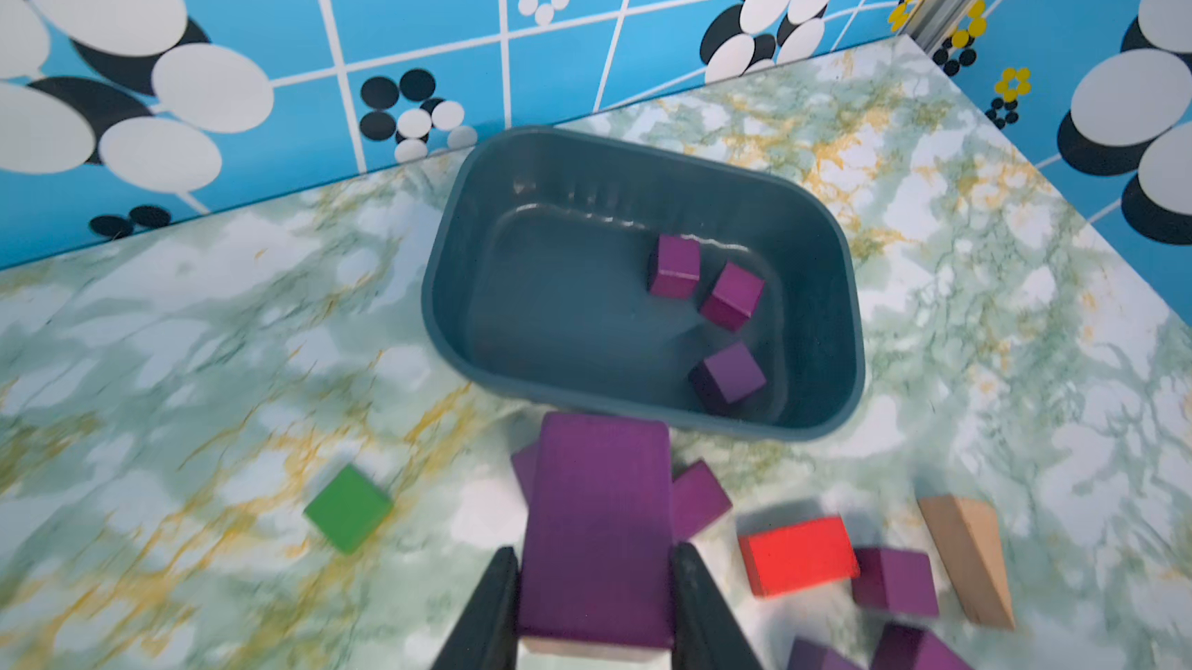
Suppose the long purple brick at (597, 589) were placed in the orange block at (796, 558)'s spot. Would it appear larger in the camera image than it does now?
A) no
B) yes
A
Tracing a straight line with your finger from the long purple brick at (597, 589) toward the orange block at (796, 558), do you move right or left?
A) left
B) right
B
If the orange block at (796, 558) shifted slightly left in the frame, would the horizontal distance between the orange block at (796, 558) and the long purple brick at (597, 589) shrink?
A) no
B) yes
B
